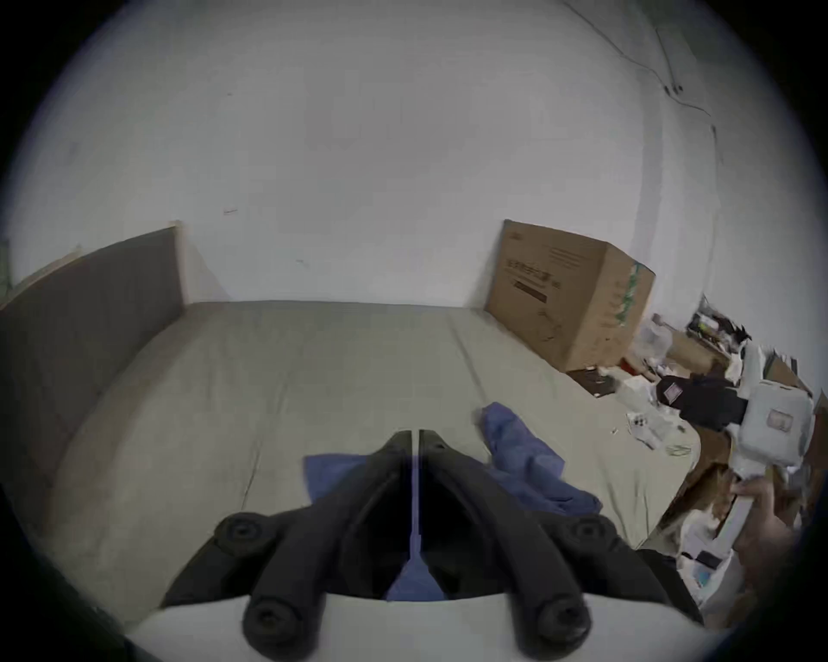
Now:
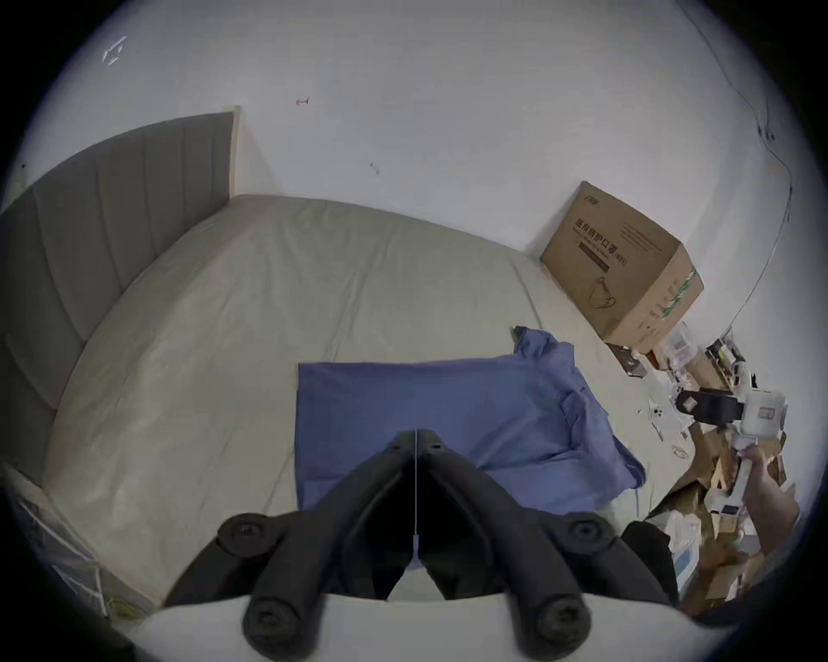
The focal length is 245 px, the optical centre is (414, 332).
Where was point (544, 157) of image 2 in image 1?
[459, 211]
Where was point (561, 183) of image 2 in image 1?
[482, 231]
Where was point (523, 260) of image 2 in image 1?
[465, 315]
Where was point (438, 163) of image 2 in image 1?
[360, 245]
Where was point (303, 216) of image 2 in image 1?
[246, 319]
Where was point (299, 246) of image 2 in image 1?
[239, 349]
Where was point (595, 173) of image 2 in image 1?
[513, 209]
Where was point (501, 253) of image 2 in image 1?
[439, 315]
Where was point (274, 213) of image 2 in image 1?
[221, 319]
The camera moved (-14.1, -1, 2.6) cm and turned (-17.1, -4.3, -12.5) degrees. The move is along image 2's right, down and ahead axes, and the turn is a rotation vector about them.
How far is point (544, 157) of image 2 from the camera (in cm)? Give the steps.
Match in image 1: (459, 211)
Lens distortion: too large to triangulate
Estimated depth ≈ 79.1 cm
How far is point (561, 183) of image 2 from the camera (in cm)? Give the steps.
Match in image 1: (482, 231)
Lens distortion: too large to triangulate
Estimated depth ≈ 87.9 cm
